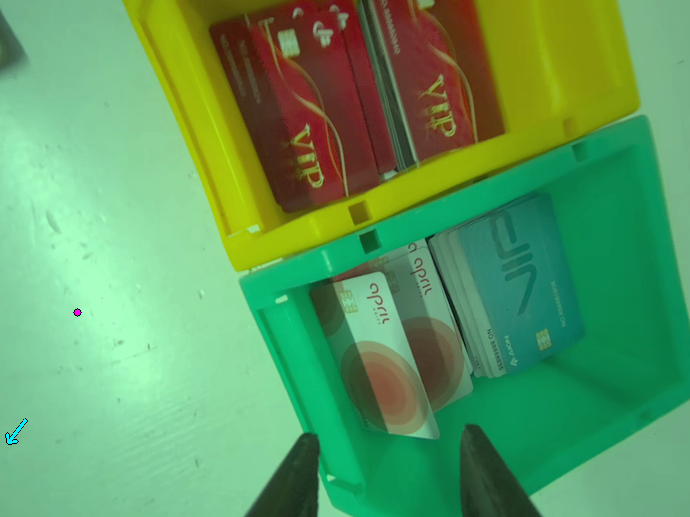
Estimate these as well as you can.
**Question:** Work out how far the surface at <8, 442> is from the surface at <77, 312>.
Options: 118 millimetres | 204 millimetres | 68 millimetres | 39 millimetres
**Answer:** 68 millimetres

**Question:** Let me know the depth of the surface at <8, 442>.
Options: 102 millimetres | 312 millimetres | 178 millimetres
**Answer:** 178 millimetres

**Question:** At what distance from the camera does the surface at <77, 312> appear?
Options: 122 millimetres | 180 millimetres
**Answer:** 180 millimetres

